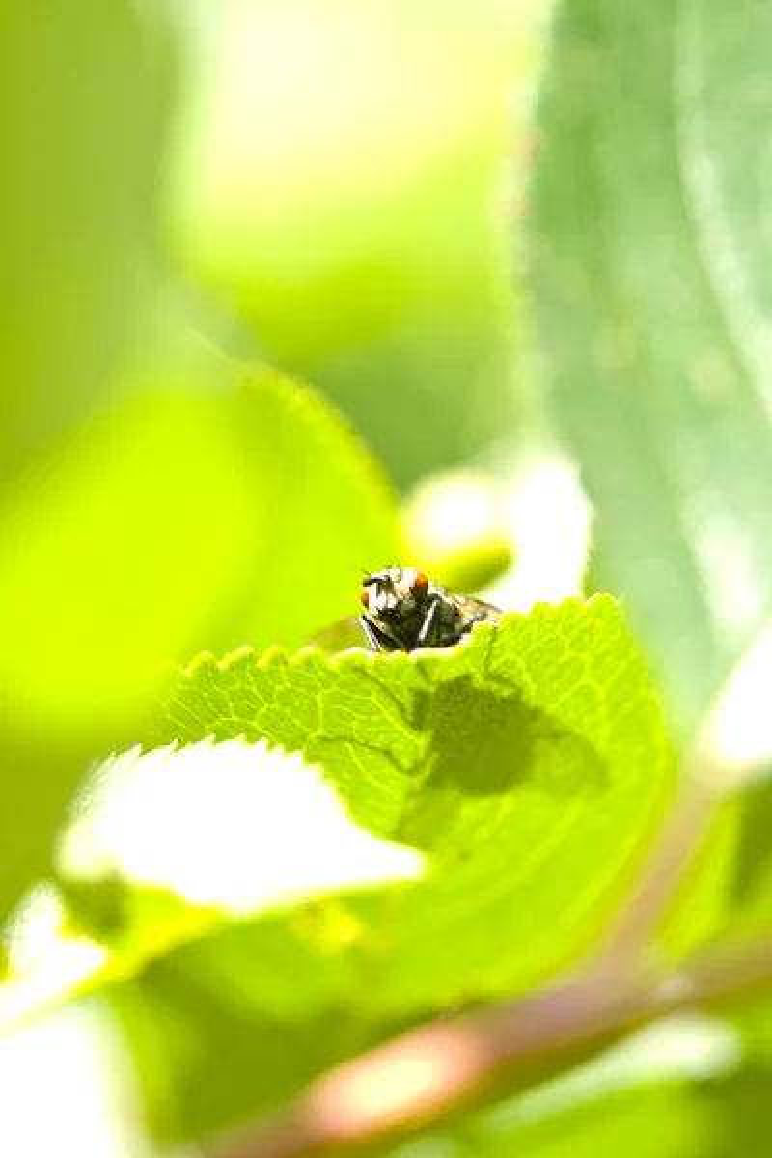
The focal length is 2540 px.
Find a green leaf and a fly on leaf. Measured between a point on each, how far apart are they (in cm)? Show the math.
Green leaf: pixel (469, 782), depth ≈ 12.3 cm
Fly on leaf: pixel (417, 610), depth ≈ 13.9 cm
Offset in the image plane ≈ 0.8 cm
Depth offset = 13.9 − 12.3 = 1.6 cm
Total distance = √(offset in the image plane² + depth offset²) = √(0.8² + 1.6²) = 1.8 cm
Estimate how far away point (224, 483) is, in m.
0.082
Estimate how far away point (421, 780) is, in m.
0.121
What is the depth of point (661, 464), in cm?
15.3
